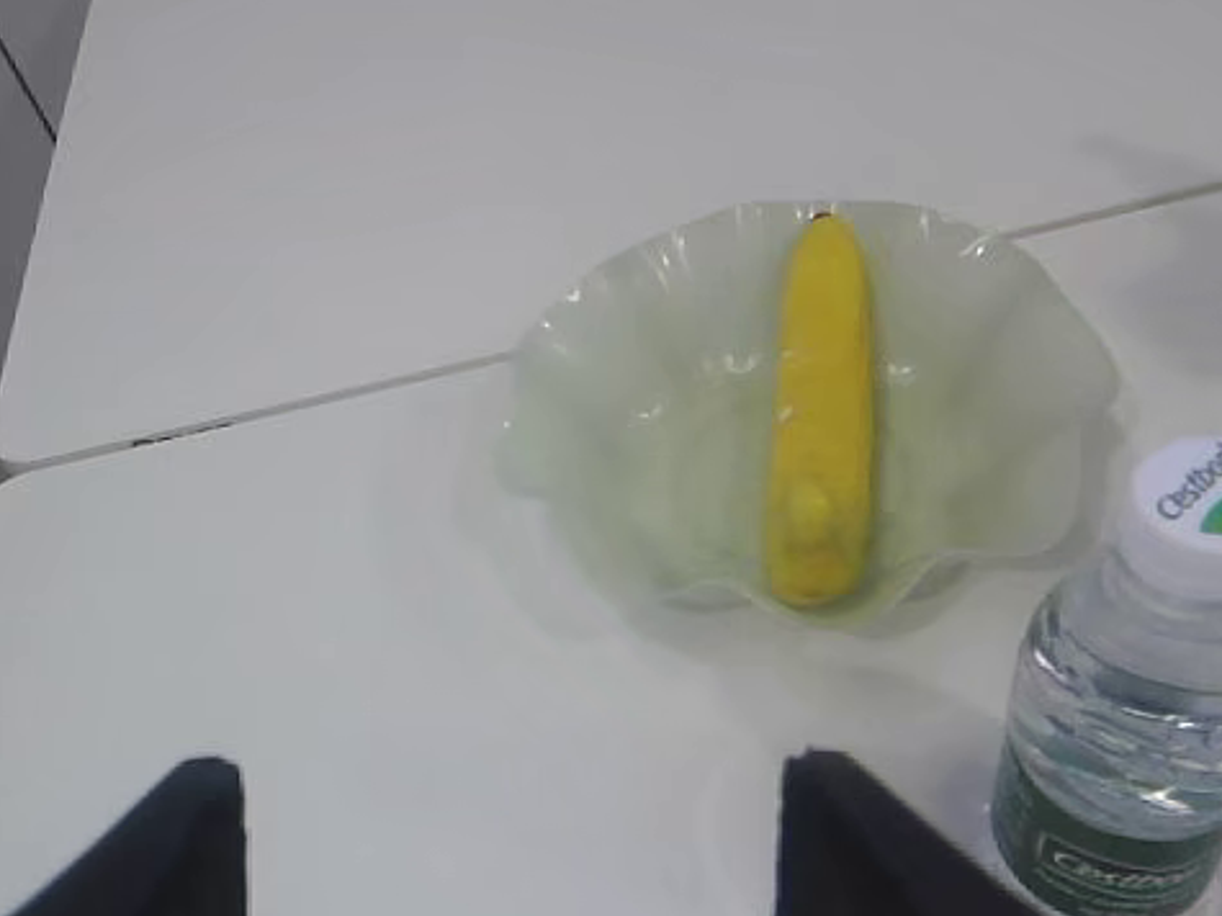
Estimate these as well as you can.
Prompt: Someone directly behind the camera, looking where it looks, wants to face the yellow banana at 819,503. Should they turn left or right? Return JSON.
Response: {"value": "right"}

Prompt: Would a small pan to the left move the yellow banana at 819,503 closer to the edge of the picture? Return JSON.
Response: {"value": "yes"}

